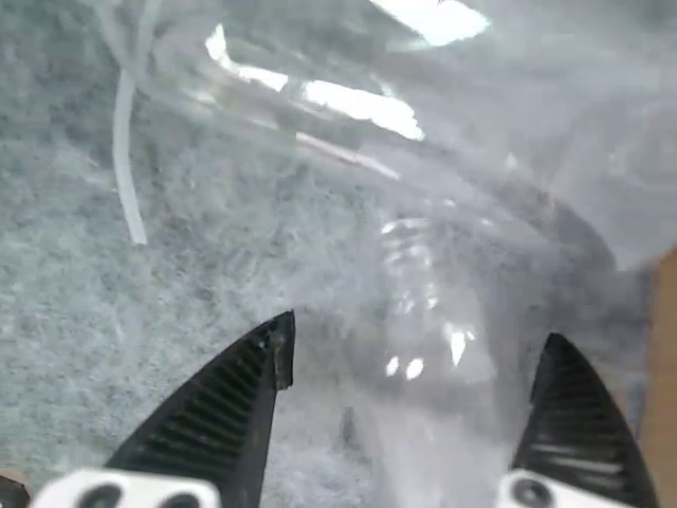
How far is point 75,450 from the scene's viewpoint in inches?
5.96

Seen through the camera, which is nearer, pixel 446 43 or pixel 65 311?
pixel 446 43

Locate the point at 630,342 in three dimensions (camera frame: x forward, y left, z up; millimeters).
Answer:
(136, -80, -25)

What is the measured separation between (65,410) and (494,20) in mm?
156

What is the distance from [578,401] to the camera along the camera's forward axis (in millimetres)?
96

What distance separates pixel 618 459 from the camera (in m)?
0.082

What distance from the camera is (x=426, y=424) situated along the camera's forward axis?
0.150 m

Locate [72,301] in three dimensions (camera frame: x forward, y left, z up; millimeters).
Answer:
(127, 73, -12)

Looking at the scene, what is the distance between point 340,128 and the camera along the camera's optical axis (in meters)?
0.108

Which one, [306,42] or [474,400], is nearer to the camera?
[306,42]

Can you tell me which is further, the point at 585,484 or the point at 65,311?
the point at 65,311

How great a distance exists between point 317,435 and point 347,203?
7.8cm

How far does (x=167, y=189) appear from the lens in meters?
0.115

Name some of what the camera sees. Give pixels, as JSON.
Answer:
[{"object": "clear bottle", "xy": [423, 286]}]

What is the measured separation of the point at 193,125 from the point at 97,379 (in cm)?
8.1

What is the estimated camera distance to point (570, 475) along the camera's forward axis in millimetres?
79

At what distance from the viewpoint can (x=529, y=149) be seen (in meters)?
0.112

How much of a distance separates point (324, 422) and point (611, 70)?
121mm
